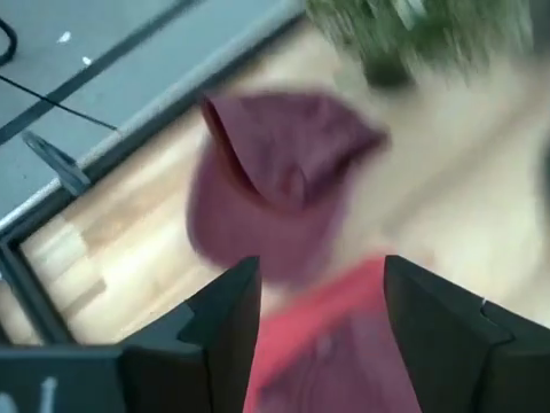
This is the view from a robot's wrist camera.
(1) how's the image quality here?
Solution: pretty blurry, but well lit
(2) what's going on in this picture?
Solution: a gripper is over a light wooden surface with a maroon cap on it, a red and maroon fabric item near the jaws, and a green plant at the top.
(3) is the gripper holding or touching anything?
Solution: there's a red and maroon fabric item between the open jaws, but it's not clear whether they're touching it.
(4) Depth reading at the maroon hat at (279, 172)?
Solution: Somewhere near 41.0 cm.
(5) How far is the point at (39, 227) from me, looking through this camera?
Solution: Its depth is about 43.8 cm.
